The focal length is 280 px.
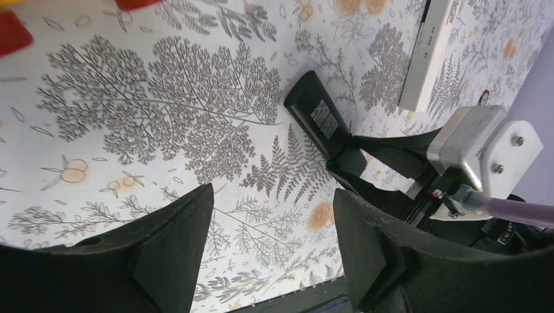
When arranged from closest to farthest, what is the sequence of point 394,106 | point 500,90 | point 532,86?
point 394,106
point 500,90
point 532,86

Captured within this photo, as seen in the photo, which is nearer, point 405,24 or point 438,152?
point 438,152

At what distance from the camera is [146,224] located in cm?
9.2

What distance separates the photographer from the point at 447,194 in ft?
0.497

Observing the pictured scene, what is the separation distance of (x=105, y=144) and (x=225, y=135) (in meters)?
0.080

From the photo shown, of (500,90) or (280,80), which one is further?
(500,90)

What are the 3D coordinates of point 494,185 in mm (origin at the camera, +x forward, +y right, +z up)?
(148, 117, -16)

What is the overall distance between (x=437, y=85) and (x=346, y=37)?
231mm

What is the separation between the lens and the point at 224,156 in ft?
0.726

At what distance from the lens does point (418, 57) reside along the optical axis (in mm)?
330

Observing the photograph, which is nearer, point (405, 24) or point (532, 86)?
point (405, 24)

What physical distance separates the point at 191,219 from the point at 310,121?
0.523 ft

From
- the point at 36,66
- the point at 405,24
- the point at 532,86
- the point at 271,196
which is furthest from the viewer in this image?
the point at 532,86

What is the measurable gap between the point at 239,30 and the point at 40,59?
11.1 centimetres

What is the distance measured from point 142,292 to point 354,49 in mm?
264

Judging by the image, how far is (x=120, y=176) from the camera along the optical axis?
0.178 m

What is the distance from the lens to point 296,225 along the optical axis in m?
0.317

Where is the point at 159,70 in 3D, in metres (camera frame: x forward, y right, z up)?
(0.170, -0.071, 0.052)

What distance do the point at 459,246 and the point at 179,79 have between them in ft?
0.553

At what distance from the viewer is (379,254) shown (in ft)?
0.278

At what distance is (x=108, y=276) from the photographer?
58 millimetres

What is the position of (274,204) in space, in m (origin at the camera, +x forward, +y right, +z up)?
(0.280, -0.003, -0.048)

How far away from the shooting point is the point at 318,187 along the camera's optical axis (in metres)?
0.317
